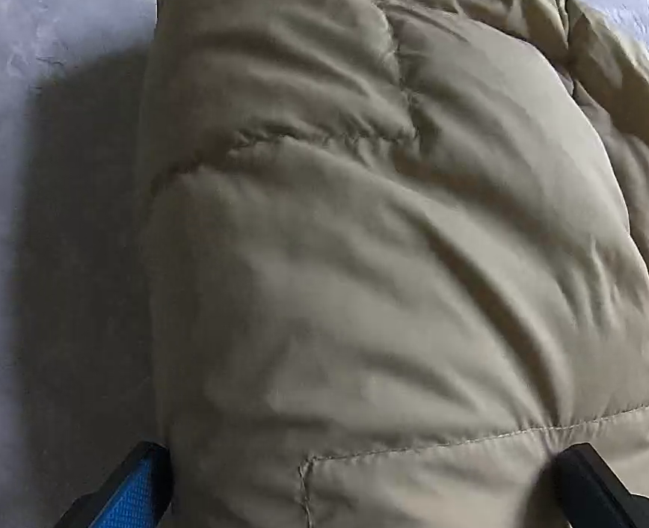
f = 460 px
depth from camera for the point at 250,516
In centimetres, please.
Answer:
Measured from the camera, the point at 250,516 is 8.4 cm away.
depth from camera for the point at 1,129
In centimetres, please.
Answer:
Measured from the camera, the point at 1,129 is 20.3 cm away.
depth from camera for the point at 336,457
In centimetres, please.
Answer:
Measured from the camera, the point at 336,457 is 8.4 cm away.
